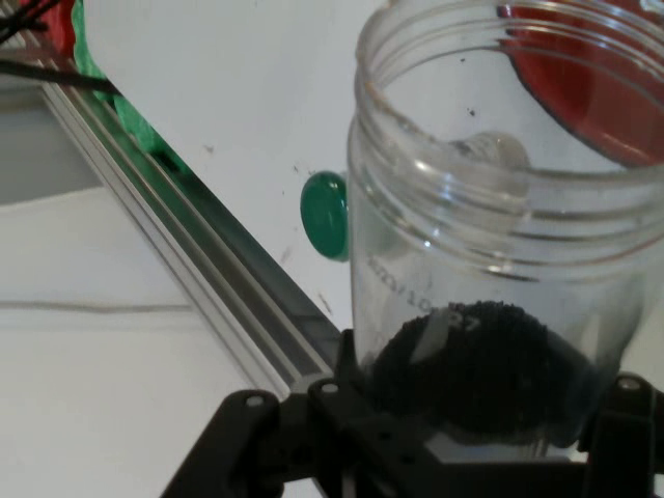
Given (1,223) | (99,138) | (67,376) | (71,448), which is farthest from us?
(99,138)

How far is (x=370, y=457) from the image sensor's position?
4.15 inches

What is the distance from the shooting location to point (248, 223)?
0.520 meters

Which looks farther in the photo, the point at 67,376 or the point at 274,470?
the point at 67,376

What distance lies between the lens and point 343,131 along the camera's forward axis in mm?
391

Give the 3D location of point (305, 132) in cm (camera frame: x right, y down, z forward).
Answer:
(-1.8, -7.9, 42.3)

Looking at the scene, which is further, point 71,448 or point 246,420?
point 71,448

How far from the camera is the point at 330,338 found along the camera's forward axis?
636 mm

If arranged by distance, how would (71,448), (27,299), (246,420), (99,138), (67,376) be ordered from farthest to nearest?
(99,138), (27,299), (67,376), (71,448), (246,420)

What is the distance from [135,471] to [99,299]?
0.709 feet

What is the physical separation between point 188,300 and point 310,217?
0.471m

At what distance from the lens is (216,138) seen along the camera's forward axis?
529mm

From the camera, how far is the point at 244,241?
2.387 feet

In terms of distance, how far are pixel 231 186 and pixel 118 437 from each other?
0.252 metres

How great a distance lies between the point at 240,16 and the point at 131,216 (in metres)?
0.406

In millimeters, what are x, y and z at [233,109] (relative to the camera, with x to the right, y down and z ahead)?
(-77, -109, 493)

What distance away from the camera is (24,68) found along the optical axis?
0.702 metres

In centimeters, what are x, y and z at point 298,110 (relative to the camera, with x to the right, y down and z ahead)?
(-2.3, -9.3, 42.5)

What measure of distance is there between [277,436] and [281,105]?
0.337m

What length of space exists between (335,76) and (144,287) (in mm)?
424

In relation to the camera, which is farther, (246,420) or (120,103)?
(120,103)

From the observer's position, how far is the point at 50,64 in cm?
97.5

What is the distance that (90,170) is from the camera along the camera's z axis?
877 mm
